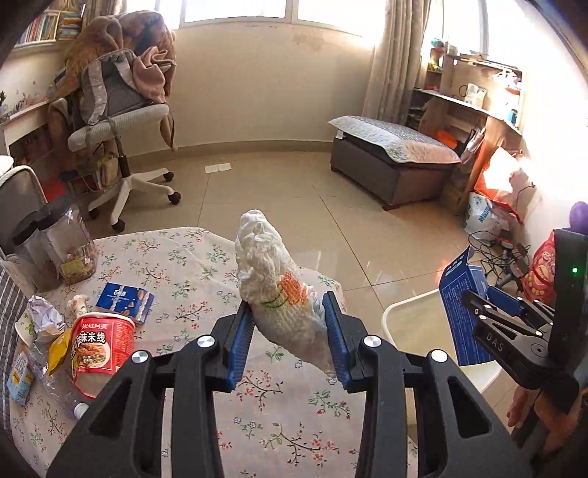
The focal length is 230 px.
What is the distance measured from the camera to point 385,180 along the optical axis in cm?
101.1

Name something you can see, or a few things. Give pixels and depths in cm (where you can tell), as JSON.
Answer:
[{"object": "crumpled white paper wad", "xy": [273, 290], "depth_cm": 10.3}, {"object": "floor", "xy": [386, 250], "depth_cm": 84.4}, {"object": "windows", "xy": [235, 9]}]

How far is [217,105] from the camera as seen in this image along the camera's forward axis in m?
1.348

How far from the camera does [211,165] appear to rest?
1.391 metres

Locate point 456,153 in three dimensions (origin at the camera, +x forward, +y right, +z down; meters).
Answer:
(0.984, 0.974, -0.528)

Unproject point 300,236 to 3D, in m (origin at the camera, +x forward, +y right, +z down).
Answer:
(0.875, 0.042, -0.026)

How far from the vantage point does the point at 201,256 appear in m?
0.404

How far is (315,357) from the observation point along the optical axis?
0.106 m

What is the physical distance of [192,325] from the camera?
289mm

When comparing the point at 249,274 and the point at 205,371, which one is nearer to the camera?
the point at 205,371

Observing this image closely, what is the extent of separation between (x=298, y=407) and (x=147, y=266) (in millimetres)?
349

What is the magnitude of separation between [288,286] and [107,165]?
172.2cm

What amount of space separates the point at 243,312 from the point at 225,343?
2.3 centimetres

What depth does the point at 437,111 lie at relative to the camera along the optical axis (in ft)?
4.008

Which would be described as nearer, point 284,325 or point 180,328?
point 284,325

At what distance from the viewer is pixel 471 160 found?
918 millimetres

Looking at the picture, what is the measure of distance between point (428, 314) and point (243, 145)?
1.611 m

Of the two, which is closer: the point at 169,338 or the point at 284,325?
the point at 284,325
